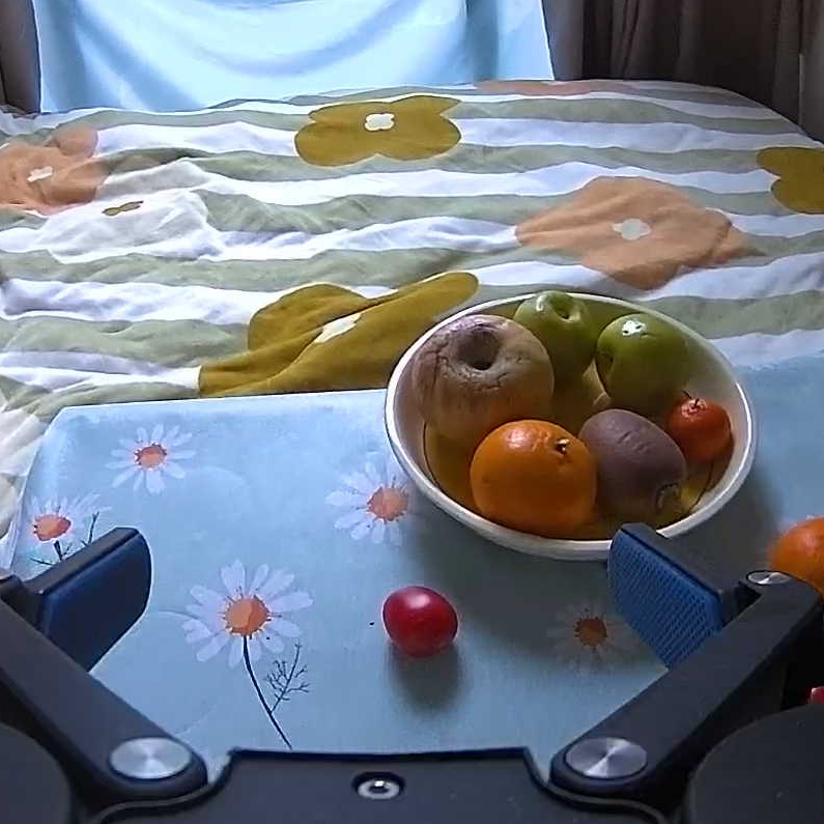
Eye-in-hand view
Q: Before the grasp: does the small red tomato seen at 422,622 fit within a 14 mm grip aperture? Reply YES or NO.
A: NO
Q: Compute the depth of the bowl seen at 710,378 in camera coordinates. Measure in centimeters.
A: 41.3 cm
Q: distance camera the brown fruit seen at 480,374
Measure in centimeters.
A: 37.9 cm
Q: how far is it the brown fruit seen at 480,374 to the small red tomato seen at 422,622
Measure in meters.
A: 0.126 m
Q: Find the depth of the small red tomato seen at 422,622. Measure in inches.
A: 12.5 in
